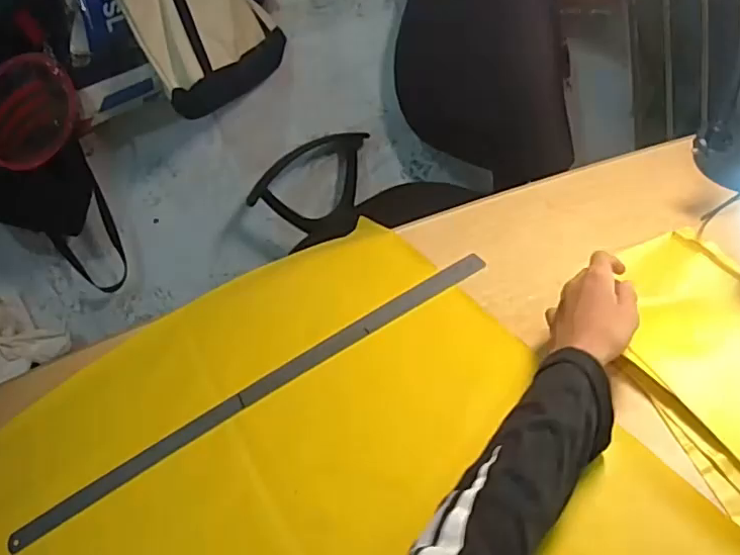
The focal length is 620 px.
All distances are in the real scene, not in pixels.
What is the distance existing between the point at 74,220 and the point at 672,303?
124.5 centimetres

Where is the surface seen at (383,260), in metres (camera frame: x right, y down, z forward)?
(0.016, -0.019, 0.726)

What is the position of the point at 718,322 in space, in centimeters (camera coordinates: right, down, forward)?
(31.2, 3.8, 49.6)

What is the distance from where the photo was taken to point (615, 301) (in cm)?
47.4

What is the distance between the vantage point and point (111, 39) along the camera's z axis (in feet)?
3.363

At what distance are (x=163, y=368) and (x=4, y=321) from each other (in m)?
1.003

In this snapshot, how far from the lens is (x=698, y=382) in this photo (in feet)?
1.516

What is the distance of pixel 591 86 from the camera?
128.0 centimetres

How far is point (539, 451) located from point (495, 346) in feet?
0.742

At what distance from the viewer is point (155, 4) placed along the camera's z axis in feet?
3.228

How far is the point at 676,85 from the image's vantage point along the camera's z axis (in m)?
1.156

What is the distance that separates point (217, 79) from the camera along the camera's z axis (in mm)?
1090

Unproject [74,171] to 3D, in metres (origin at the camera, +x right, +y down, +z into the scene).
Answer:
(-0.648, -0.234, 1.231)

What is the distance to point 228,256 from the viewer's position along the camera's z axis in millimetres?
1547

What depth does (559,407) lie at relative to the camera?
0.382 metres
